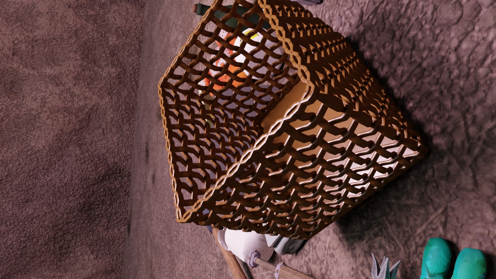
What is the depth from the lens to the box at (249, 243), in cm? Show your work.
Edge pixels: (220, 244), (273, 249)
True size across the view ≈ 11.3 cm
Size in the image = √((273 − 220)² + (249 − 244)²) = 53 px
Focal length ≈ 360 px
Depth = focal length × true size ÷ size in the image = 360 × 11.3 ÷ 53 = 76.8 cm
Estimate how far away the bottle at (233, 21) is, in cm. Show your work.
Edge pixels: (197, 3), (267, 28)
True size across the view ≈ 16.2 cm
Size in the image = √((267 − 197)² + (28 − 3)²) = 74 px
Depth = focal length × true size ÷ size in the image = 360 × 16.2 ÷ 74 = 78.8 cm
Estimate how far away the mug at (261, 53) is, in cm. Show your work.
Edge pixels: (252, 28), (252, 79)
True size across the view ≈ 10.3 cm
Size in the image = 79 − 28 = 51 px
Depth = focal length × true size ÷ size in the image = 360 × 10.3 ÷ 51 = 72.7 cm
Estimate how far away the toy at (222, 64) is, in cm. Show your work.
Edge pixels: (232, 33), (212, 96)
True size across the view ≈ 16.3 cm
Size in the image = √((232 − 212)² + (96 − 33)²) = 66 px
Depth = focal length × true size ÷ size in the image = 360 × 16.3 ÷ 66 = 88.9 cm
